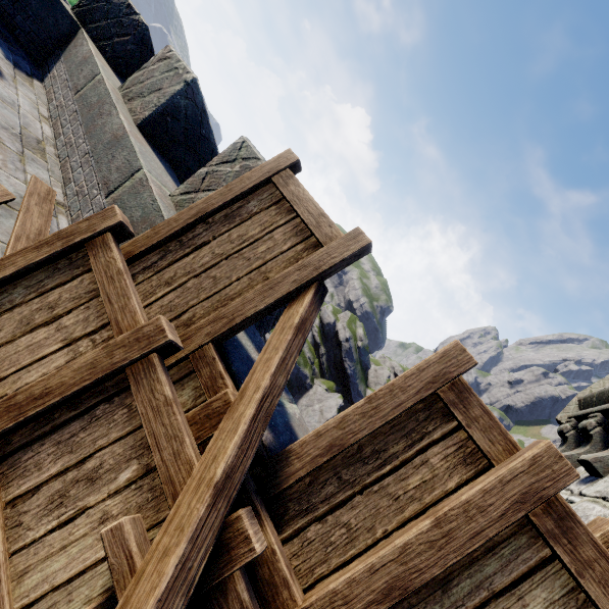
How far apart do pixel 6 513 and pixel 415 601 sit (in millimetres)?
1761

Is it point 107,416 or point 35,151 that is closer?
point 107,416

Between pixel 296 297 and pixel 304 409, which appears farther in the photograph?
pixel 304 409

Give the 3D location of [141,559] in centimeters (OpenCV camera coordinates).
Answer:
(-58, 90, 113)

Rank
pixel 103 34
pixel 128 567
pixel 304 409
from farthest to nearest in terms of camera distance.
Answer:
pixel 304 409
pixel 103 34
pixel 128 567

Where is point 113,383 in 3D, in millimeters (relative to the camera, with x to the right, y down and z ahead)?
(-959, 395, 1617)

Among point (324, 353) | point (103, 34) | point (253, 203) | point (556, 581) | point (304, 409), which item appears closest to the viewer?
point (556, 581)

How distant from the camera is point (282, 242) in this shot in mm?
2288

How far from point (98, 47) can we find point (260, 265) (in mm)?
6583

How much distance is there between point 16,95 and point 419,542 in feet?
21.4

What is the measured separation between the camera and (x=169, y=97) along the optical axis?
14.5 ft

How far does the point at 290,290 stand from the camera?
6.76 feet

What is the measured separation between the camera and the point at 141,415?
150 centimetres

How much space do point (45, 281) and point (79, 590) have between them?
5.25 ft

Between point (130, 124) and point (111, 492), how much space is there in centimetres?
438

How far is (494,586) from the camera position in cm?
123

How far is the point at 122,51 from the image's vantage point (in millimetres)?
5888

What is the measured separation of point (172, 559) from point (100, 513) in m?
0.55

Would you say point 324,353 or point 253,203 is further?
point 324,353

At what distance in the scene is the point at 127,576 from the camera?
1081 mm

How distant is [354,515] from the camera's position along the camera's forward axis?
5.09ft

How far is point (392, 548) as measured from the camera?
1.29 metres

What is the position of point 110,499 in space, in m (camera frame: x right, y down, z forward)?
(-0.84, 0.84, 1.38)
